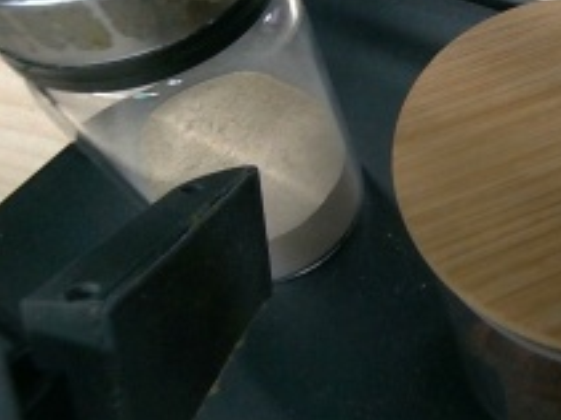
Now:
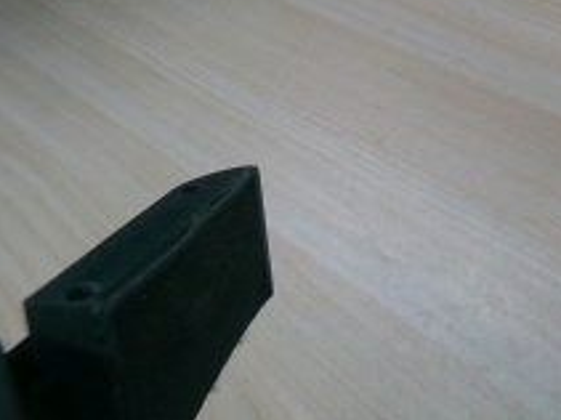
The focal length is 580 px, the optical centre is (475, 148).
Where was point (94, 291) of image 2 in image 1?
on the gripper
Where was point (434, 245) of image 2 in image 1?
out of view
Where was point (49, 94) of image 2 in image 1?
out of view
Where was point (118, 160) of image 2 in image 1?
out of view
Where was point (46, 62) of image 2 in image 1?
out of view
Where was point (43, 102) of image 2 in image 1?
out of view
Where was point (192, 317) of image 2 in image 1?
on the gripper
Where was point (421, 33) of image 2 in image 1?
out of view
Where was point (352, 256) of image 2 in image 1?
out of view
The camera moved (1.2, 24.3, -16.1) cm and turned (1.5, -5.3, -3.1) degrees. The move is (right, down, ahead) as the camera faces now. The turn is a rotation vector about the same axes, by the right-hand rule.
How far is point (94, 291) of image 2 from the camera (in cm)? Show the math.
In image 1: it moves with the camera, so can't triangulate
Depth by eye ≈ 5.2 cm
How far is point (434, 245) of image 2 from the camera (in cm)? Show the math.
In image 1: out of view, so can't triangulate
Depth by eye ≈ 16.1 cm
